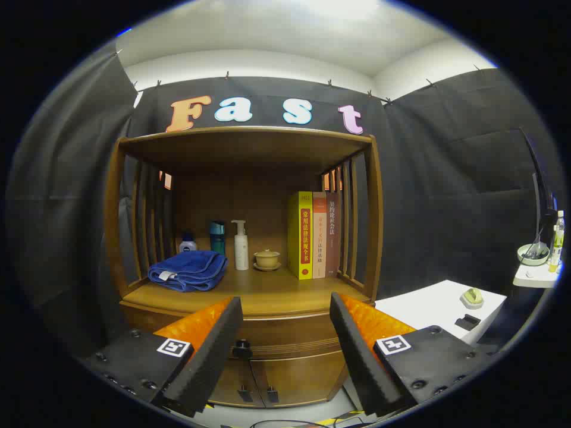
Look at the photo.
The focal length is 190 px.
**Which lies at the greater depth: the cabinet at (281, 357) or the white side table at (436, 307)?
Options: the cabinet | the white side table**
the white side table

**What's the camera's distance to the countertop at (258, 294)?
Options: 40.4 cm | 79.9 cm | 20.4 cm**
40.4 cm

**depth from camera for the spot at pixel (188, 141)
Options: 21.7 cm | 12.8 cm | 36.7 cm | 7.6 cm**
36.7 cm

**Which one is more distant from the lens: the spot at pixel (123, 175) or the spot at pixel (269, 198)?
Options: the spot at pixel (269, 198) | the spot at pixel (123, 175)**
the spot at pixel (123, 175)

